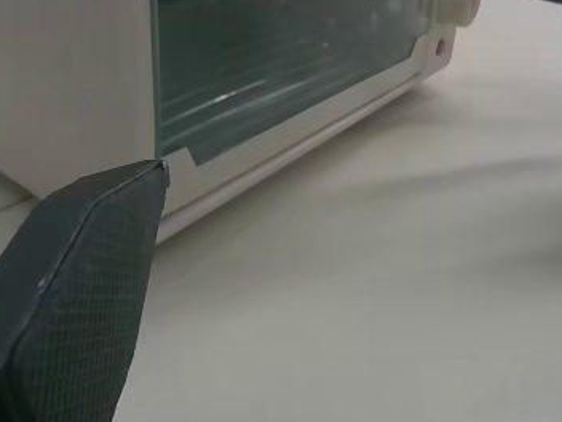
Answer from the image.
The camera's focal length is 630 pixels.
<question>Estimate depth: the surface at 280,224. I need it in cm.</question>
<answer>32.8 centimetres</answer>
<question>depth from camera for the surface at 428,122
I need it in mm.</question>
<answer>430 millimetres</answer>
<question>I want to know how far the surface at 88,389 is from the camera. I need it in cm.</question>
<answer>7.5 centimetres</answer>
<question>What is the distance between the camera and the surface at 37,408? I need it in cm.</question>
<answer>6.5 centimetres</answer>
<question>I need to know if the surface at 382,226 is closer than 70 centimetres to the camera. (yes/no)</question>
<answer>yes</answer>
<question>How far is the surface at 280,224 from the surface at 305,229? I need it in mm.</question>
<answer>13 millimetres</answer>
